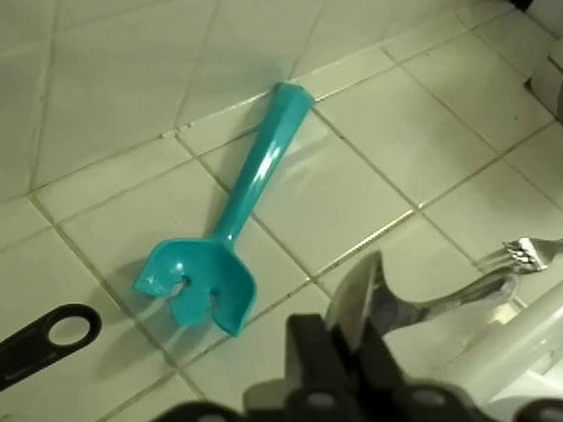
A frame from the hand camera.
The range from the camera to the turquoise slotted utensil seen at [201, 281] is 437 millimeters.
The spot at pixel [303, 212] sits 509 millimeters from the camera.
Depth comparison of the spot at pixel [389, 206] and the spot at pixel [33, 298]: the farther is the spot at pixel [389, 206].
